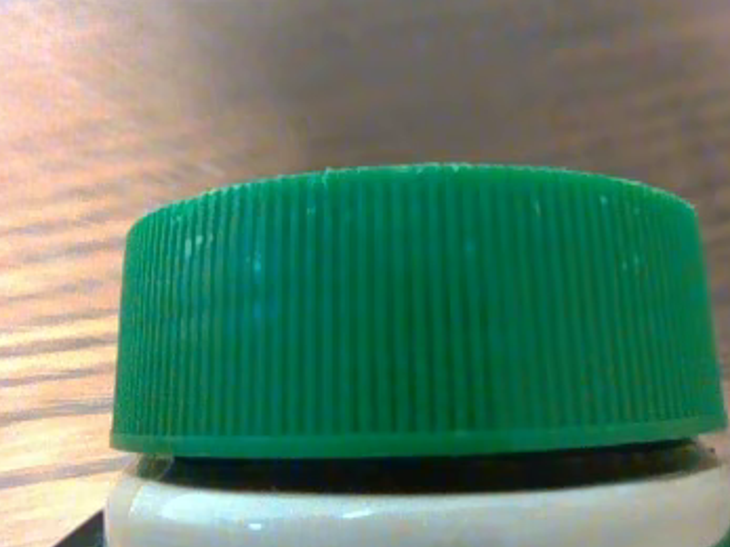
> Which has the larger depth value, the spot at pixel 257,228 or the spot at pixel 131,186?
the spot at pixel 131,186
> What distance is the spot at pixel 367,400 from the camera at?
about 5.6 centimeters
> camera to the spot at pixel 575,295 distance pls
about 5.9 centimeters
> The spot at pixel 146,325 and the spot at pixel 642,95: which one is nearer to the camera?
the spot at pixel 146,325
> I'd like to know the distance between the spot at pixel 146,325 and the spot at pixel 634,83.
about 11.8 centimeters
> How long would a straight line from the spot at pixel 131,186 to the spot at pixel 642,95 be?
about 11.1 centimeters
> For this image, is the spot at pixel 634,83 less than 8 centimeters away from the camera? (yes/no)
no
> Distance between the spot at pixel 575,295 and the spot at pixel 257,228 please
about 2.9 centimeters
